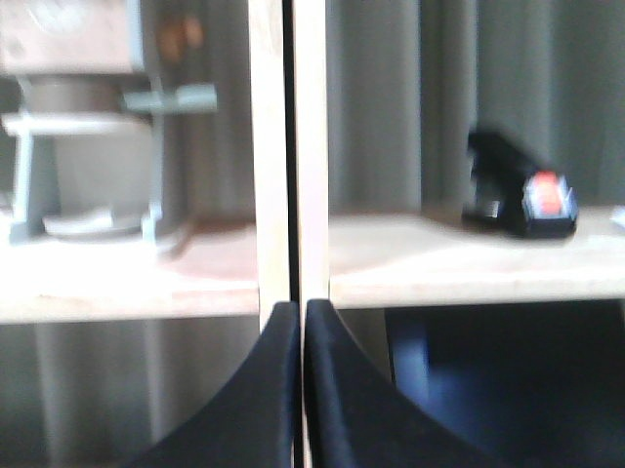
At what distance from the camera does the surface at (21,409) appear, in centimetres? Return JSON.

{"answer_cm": 71.6}

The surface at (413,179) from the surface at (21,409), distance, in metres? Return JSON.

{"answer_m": 0.664}

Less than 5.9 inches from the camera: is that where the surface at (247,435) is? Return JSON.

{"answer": true}

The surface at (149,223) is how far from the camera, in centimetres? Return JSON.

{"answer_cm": 36.9}

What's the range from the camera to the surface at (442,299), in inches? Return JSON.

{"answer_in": 11.8}

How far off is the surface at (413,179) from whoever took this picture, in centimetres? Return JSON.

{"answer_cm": 68.8}

